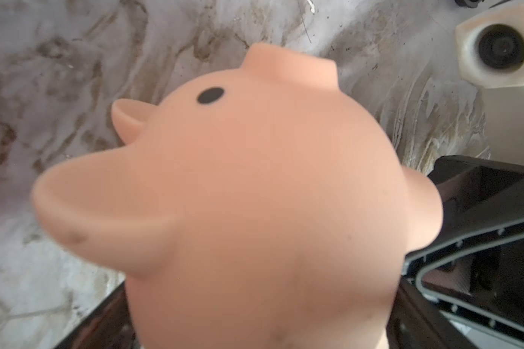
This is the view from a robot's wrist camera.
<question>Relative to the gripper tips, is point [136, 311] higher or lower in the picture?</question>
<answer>lower</answer>
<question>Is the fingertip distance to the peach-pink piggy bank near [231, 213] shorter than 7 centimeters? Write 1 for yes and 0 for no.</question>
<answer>1</answer>
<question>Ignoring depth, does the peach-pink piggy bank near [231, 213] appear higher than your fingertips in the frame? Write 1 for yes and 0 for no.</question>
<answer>1</answer>
